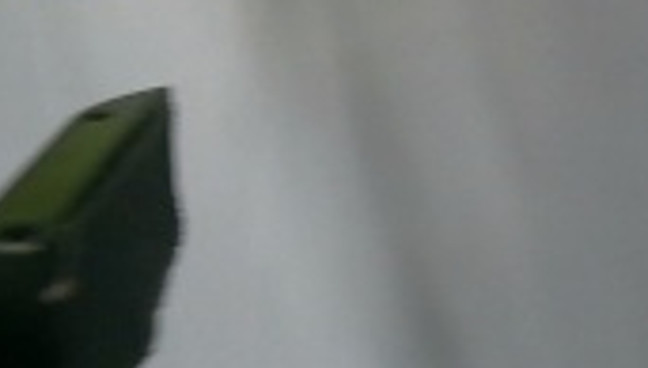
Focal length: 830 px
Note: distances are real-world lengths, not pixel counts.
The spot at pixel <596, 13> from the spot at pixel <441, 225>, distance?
Approximately 63 mm.
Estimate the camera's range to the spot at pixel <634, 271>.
Approximately 191 mm.
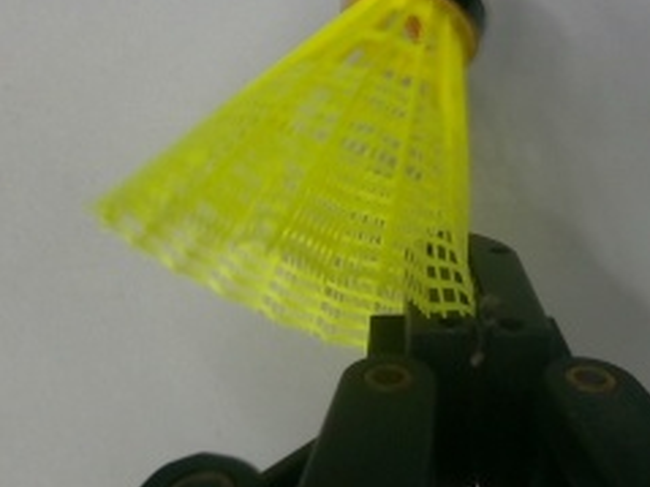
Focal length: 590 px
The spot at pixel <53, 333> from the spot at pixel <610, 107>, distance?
Approximately 146 mm.
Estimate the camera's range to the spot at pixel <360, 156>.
Approximately 87 mm.
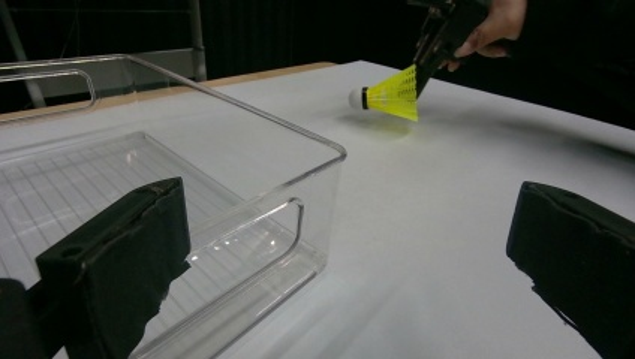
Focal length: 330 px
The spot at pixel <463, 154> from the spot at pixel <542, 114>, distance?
Approximately 265 mm.
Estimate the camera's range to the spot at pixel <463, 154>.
Approximately 362 mm.
